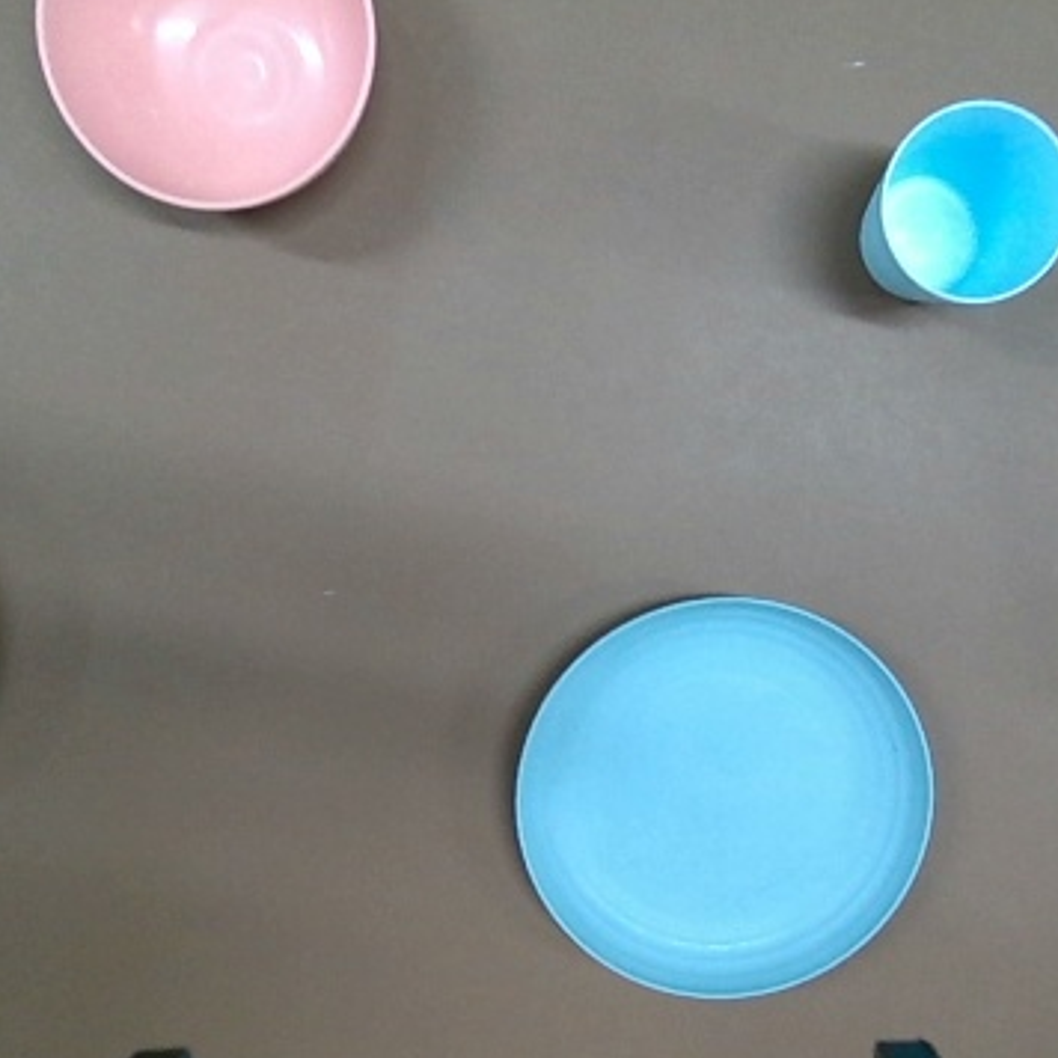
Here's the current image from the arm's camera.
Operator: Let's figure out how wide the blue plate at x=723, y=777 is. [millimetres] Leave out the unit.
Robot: 200
